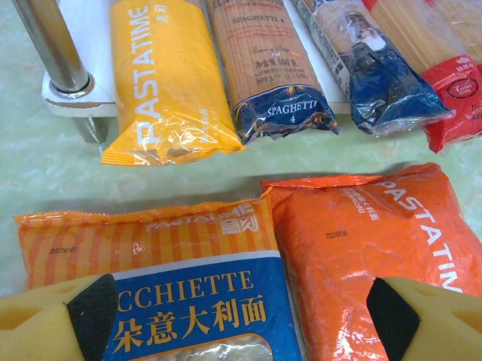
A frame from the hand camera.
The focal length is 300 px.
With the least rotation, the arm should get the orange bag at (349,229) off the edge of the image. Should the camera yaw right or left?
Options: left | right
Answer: left
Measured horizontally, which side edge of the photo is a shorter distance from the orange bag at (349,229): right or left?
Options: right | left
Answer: right
